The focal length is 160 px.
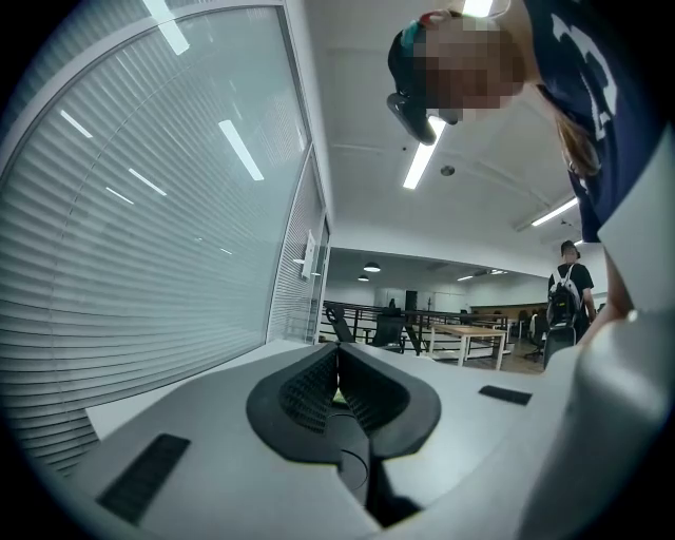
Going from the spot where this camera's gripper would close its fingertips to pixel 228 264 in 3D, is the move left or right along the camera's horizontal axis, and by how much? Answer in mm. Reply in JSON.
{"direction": "left", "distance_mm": 422}

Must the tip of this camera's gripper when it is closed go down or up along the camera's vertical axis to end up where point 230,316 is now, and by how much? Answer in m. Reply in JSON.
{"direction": "down", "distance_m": 0.145}

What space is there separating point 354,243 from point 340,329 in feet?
7.348

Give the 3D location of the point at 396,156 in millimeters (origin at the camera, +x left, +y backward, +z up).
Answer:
(-1073, -2444, 2040)

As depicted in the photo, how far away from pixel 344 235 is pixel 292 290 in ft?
7.406

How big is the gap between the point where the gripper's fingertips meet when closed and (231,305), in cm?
64.7

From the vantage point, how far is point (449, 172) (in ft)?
5.410

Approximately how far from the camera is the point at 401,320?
258.3cm

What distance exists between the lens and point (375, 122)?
6.220ft

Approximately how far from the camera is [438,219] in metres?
3.300

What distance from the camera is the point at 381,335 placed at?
2.644 meters

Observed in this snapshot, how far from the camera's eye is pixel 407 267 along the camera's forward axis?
551.1 cm

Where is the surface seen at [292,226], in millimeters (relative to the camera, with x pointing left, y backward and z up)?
(334, -1161, 323)

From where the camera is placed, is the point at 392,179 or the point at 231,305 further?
the point at 392,179

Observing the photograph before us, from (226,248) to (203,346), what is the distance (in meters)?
0.359

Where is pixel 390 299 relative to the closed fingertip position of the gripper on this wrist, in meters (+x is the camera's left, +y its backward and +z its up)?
(-1.847, -5.163, -0.986)

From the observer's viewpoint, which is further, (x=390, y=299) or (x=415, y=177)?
(x=390, y=299)

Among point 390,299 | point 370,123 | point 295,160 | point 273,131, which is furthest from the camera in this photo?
point 390,299

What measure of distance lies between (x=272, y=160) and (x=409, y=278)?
564.4cm

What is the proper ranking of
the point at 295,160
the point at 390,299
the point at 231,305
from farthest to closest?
the point at 390,299
the point at 295,160
the point at 231,305

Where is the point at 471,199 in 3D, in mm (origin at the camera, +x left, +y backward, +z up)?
(-3299, -3025, 1689)

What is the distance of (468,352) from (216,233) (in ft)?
14.106

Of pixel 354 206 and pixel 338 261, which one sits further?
pixel 338 261

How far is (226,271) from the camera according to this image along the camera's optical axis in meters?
0.531

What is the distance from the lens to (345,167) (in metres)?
2.846

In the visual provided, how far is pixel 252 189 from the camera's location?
2.013ft

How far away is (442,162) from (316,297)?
11.263 feet
